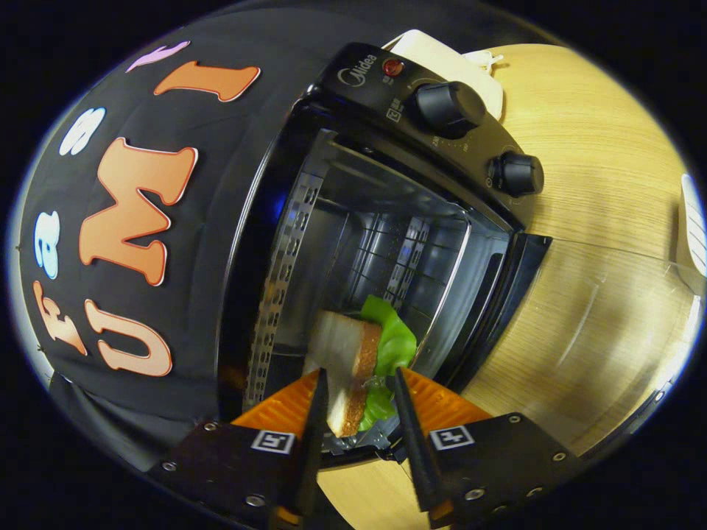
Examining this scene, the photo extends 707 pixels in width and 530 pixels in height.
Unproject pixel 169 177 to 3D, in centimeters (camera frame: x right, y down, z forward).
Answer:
(-39.2, -22.0, 36.9)

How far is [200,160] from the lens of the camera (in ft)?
1.27

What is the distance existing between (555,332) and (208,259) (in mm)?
575

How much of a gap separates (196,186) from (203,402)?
0.74 m

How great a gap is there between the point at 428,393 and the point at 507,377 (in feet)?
0.32

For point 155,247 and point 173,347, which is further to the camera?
point 173,347

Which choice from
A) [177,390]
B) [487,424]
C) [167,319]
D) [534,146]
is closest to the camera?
[487,424]

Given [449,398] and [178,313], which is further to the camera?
[178,313]

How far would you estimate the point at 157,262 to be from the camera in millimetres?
406

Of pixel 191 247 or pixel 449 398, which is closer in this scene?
pixel 449 398

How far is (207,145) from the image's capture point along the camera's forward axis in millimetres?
382

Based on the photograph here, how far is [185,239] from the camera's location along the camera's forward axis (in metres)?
0.42

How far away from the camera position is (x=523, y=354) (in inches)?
5.42

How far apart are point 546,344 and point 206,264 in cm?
57.5

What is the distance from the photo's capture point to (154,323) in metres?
0.43

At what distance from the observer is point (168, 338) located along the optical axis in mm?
459

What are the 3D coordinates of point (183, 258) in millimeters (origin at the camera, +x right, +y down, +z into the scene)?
(-372, -22, 432)

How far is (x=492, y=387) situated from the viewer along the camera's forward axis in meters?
0.15

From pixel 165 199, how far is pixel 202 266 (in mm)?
196

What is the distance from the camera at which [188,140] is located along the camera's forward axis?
361 millimetres

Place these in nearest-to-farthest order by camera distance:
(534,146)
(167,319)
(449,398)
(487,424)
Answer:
(487,424) → (449,398) → (534,146) → (167,319)

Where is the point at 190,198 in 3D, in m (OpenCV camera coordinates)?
(-0.341, -0.164, 0.404)

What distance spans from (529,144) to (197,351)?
79.7 centimetres
